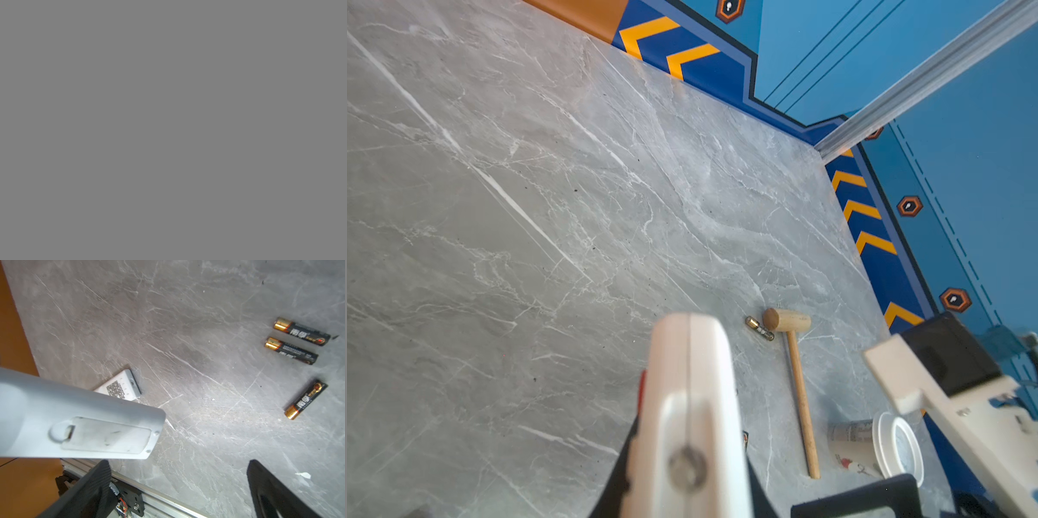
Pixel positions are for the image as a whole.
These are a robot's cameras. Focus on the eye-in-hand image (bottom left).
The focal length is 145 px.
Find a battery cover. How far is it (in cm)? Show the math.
Location: (106, 436)
Endpoints: (105, 451), (107, 421)
Span in the image = √((107 - 105)² + (451 - 421)²) = 30 px
True span ≈ 2.4 cm
Distance = focal length × true span / span in the image = 145 × 2.4 / 30 = 11.6 cm
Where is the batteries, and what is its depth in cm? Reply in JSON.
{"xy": [290, 350], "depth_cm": 13.4}
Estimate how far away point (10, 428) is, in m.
0.081
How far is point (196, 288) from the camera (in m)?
0.168
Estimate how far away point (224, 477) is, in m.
0.217
